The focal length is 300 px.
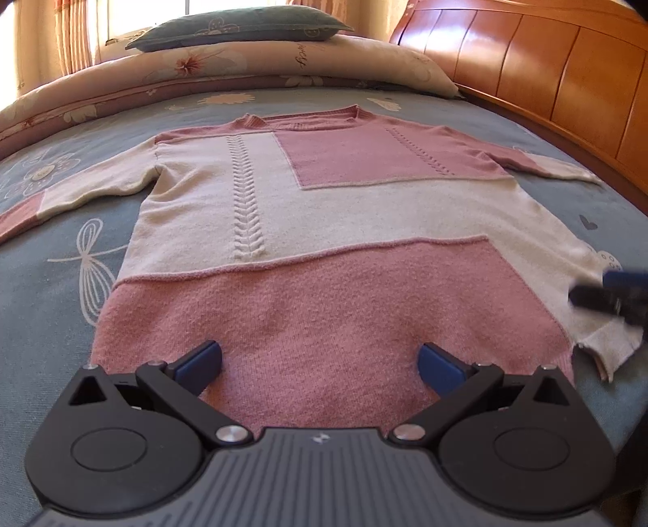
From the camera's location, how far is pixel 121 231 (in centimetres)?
22.1

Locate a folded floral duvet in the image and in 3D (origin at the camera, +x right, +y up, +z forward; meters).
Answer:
(242, 68), at (-0.226, 0.591, 0.705)

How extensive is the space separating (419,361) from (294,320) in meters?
0.071

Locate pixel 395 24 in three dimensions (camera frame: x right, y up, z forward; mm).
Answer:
(495, 1666, 1464)

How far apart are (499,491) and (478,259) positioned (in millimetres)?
204

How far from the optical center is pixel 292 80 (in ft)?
2.585

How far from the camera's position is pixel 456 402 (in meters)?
0.070

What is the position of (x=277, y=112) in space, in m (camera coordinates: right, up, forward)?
(-0.084, 0.306, 0.514)

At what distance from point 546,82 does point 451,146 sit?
26.65 inches

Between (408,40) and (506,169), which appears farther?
(408,40)

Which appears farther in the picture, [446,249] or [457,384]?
[446,249]

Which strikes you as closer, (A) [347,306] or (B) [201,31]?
(A) [347,306]

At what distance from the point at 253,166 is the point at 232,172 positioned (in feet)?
0.084

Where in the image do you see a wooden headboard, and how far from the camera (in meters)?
[546, 81], 0.594 meters

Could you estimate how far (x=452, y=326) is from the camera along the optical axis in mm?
161

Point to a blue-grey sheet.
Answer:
[60, 283]

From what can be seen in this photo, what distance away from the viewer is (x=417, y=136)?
433mm

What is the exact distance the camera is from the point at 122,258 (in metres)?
0.197

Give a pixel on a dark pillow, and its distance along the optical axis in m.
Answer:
[239, 28], 0.675 m

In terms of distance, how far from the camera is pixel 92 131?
0.513m

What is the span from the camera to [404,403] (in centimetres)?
12.8
